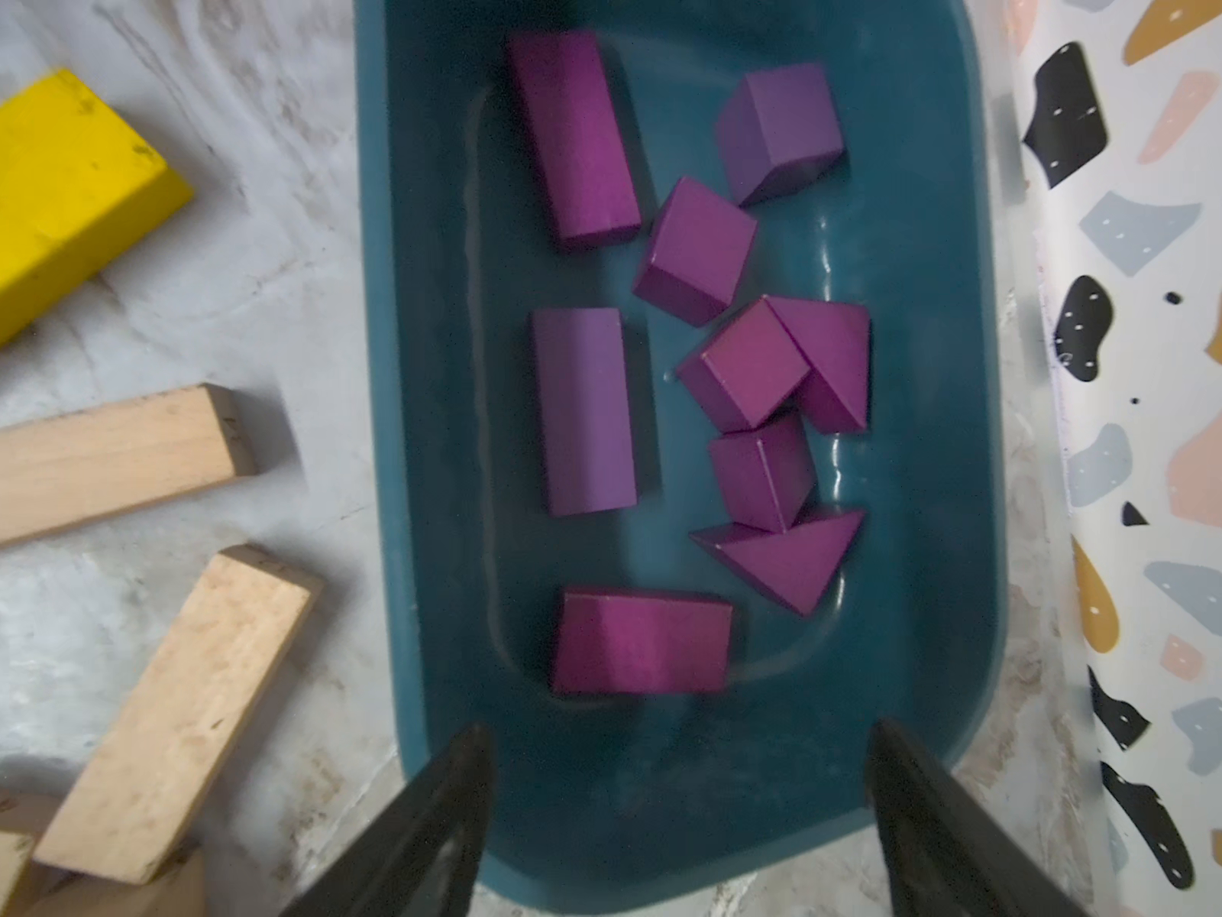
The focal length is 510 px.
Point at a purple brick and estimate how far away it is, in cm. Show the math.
Pixel: (558, 74)
Endpoints: (533, 146), (616, 124)
Apparent span = √((616 − 533)² + (146 − 124)²) = 86 px
Physical span ≈ 2.7 cm
Depth = focal length × physical span / apparent span = 510 × 2.7 / 86 = 16.0 cm
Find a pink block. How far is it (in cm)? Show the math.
Pixel: (640, 641)
Endpoints: (558, 640), (728, 644)
Apparent span = √((728 − 558)² + (644 − 640)²) = 170 px
Physical span ≈ 5.7 cm
Depth = focal length × physical span / apparent span = 510 × 5.7 / 170 = 17.1 cm
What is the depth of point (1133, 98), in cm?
23.2
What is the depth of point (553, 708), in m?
0.169
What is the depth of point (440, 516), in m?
0.127
